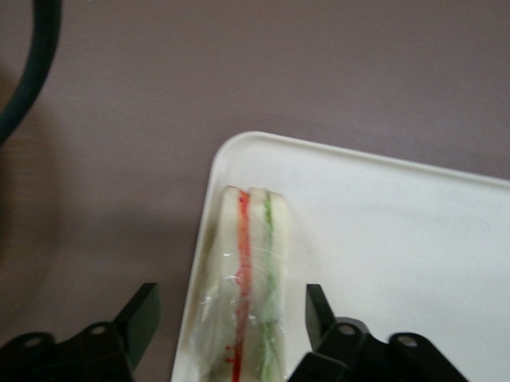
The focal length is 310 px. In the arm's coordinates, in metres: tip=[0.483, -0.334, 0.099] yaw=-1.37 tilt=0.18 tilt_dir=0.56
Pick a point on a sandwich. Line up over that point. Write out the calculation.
Sandwich: at (247, 279)
Spot straight below the gripper: (240, 278)
Gap right in the picture ≈ 0.004 m
Gap up in the picture ≈ -0.002 m
Picture right, in the arm's axes = (cos(yaw), sin(yaw)) = (cos(-1.37), sin(-1.37)) = (0.199, -0.980)
Picture up, in the arm's axes = (-sin(yaw), cos(yaw)) = (0.980, 0.199)
Move = gap right · picture right + gap up · picture up = 0.004 · (0.199, -0.980) + (-0.002) · (0.980, 0.199) = (-0.001, -0.004) m
Target = tip + move = (0.483, -0.334) + (-0.001, -0.004) = (0.482, -0.338) m
Distance to move = √((-0.001)² + (-0.004)²) = 0.004 m
Lined up to begin with (within 0.02 m)? 0.004 < 0.02, so yes
